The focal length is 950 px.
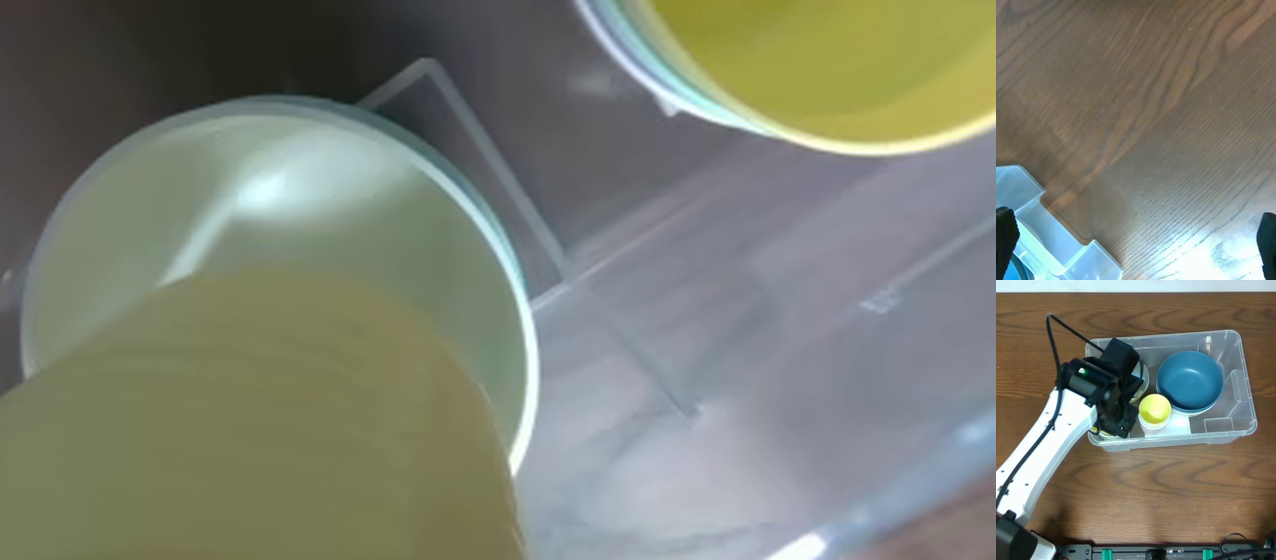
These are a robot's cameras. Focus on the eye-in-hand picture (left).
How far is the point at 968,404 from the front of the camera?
0.273 metres

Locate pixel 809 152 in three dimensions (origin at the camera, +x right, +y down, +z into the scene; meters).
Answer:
(0.083, -0.034, 0.253)

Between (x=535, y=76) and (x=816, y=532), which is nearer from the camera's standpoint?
(x=535, y=76)

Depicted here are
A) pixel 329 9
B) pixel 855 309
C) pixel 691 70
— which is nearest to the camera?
pixel 691 70

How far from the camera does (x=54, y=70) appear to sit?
0.791 ft

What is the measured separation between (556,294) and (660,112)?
0.183 feet

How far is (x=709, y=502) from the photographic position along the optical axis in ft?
0.908

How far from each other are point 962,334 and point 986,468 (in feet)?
0.147

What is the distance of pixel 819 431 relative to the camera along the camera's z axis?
272mm

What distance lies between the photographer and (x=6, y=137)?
0.802 feet

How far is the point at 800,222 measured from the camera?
257mm

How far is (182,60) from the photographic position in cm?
24.1

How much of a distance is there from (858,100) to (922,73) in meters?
0.010

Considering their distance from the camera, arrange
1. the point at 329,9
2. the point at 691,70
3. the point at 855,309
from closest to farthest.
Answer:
the point at 691,70 < the point at 329,9 < the point at 855,309

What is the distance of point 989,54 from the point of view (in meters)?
0.129

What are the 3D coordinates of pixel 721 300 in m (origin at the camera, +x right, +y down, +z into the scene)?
(0.062, 0.006, 0.262)

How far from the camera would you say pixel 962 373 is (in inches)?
10.63

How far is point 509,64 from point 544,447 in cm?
10.7

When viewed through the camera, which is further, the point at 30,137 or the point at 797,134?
the point at 30,137

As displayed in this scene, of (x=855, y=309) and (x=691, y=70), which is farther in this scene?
(x=855, y=309)

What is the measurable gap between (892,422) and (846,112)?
169mm

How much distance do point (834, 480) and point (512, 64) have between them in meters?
0.154

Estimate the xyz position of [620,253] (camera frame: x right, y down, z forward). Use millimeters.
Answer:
(33, -7, 257)
